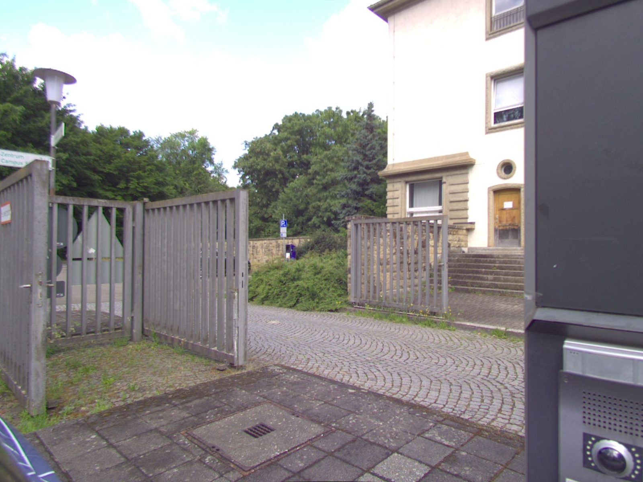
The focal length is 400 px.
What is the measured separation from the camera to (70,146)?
40664 millimetres

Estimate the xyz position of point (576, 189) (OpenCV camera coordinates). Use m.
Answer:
(8.33, -1.64, 12.88)

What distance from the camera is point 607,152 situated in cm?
1230

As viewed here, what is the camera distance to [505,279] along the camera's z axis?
11.6m

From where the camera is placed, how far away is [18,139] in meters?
39.0

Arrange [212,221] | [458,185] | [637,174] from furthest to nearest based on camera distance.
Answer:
[458,185] > [637,174] > [212,221]

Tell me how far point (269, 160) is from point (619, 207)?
40.1 metres

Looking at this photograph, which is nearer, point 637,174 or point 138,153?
point 637,174

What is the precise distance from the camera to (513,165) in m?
14.3

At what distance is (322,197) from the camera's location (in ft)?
130

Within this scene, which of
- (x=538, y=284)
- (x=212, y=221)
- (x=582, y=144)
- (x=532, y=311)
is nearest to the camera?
(x=212, y=221)

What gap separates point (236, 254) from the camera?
4.84 metres

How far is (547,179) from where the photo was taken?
13529 mm

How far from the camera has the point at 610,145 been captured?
484 inches

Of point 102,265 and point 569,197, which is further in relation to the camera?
point 569,197

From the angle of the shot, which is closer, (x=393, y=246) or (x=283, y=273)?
(x=393, y=246)

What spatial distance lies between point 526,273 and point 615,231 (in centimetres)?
344

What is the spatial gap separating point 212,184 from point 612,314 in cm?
6737

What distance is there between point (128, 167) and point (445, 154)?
43.3 meters

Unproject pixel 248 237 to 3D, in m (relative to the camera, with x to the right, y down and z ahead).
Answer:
(-0.89, -0.04, 4.91)

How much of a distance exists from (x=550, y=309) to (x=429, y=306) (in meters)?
2.76

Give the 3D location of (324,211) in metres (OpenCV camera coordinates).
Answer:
(0.34, -2.75, 37.74)

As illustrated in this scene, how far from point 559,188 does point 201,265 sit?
41.3ft
